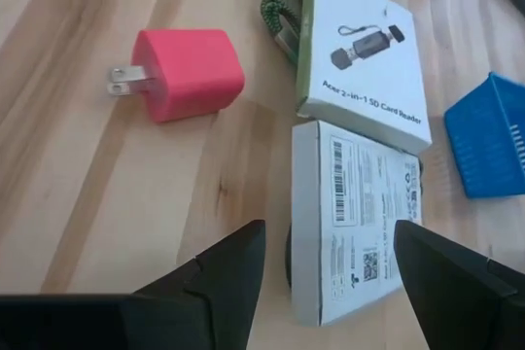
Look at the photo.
- If the arm jogs its gripper a bit to the right in the camera image, does that move it away from or toward the pink plug charger? Return JSON.
- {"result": "away from"}
- If the gripper's shell got scuffed by the pink plug charger, which side, right or left in the camera's view, would the scuff least likely be on? Return JSON.
- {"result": "right"}
